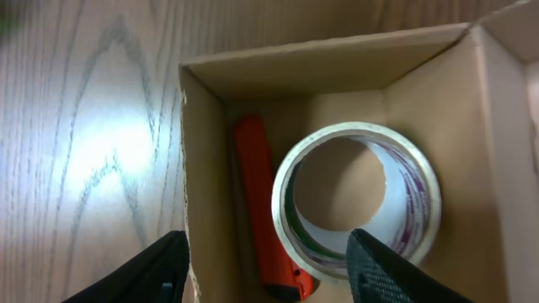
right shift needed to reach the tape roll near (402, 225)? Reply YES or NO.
YES
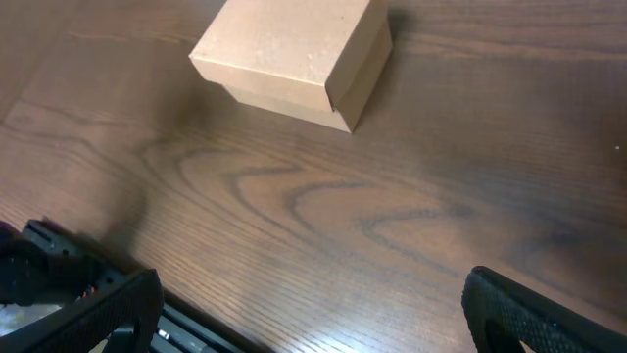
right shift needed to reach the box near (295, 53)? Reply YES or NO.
NO
